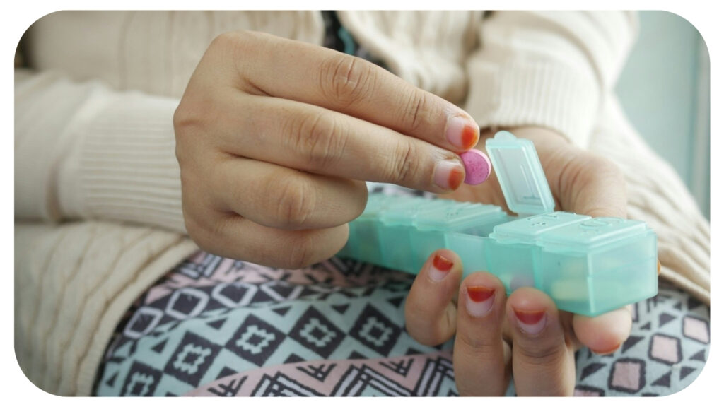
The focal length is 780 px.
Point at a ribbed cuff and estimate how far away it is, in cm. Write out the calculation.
Position in the image: (126, 166)
Opposite edges: (114, 220), (146, 95)
Size in the image = √((146 - 114)² + (220 - 95)²) = 129 px
Physical size ≈ 5.1 cm
Depth = focal length · physical size / size in the image = 780 · 5.1 / 129 = 30.8 cm
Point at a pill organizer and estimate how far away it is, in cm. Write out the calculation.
Position in the image: (516, 240)
Opposite edges: (364, 212), (655, 262)
Size in the image = √((655 - 364)² + (262 - 212)²) = 295 px
Physical size ≈ 9.0 cm
Depth = focal length · physical size / size in the image = 780 · 9.0 / 295 = 23.8 cm
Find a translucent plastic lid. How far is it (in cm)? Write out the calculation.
Position in the image: (520, 174)
Opposite edges: (498, 132), (540, 213)
Size in the image = √((540 - 498)² + (213 - 132)²) = 91 px
Physical size ≈ 3.0 cm
Depth = focal length · physical size / size in the image = 780 · 3.0 / 91 = 25.7 cm
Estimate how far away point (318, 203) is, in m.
0.23
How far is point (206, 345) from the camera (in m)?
0.26
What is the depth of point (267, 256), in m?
0.25
